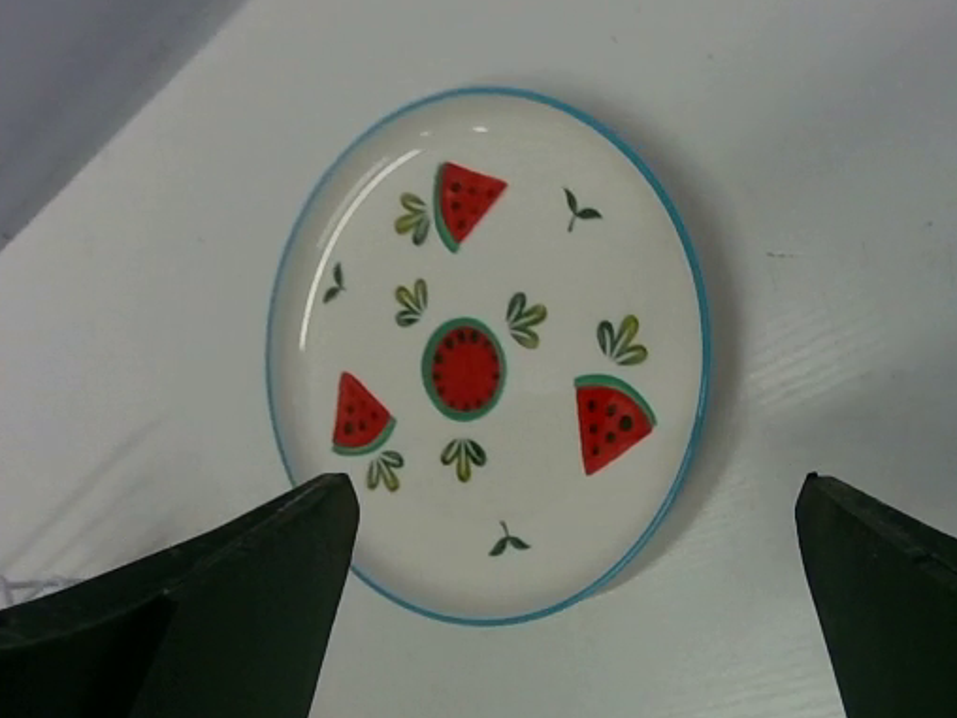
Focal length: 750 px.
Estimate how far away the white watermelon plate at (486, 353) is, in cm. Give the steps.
Real span ≈ 20.7 cm
Edges: (488, 89), (488, 622)
Apparent span = 622 − 89 = 533 px
Depth = focal length × real span ÷ apparent span = 750 × 20.7 ÷ 533 = 29.1 cm
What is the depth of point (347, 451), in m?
0.327
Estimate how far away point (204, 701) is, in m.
0.091
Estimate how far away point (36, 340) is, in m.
0.451
